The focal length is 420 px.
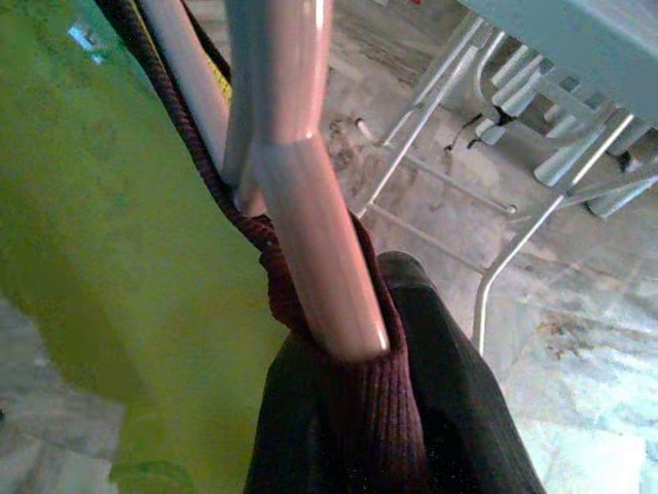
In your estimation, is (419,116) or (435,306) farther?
(419,116)

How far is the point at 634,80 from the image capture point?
33.7 centimetres

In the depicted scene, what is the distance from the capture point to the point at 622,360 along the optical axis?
1127 mm

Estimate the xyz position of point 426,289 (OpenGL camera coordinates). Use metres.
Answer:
(0.017, -0.009, -0.073)

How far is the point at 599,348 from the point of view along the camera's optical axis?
1120mm

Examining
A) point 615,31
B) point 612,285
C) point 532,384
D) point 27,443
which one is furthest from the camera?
point 612,285

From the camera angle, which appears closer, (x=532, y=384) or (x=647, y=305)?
(x=532, y=384)

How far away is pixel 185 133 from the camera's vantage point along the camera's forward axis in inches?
2.85

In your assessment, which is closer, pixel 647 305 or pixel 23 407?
pixel 23 407

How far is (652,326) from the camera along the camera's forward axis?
1.224 m

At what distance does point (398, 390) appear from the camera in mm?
56

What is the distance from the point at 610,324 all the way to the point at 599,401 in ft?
0.806

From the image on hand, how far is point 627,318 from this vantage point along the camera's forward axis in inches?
47.53

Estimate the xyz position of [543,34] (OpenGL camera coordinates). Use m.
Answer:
(0.176, 0.170, -0.337)

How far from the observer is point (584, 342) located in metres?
1.114

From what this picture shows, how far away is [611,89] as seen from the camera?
1.136 feet

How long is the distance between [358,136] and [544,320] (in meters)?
0.729

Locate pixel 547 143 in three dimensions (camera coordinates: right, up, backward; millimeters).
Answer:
(432, 194, -814)

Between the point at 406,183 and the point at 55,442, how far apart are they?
0.991 m

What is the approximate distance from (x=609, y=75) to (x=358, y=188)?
0.802 m

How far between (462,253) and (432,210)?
14.8 cm

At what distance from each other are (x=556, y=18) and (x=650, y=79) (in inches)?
3.64

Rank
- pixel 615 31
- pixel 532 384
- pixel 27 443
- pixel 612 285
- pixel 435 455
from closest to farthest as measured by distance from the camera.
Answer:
1. pixel 435 455
2. pixel 615 31
3. pixel 27 443
4. pixel 532 384
5. pixel 612 285
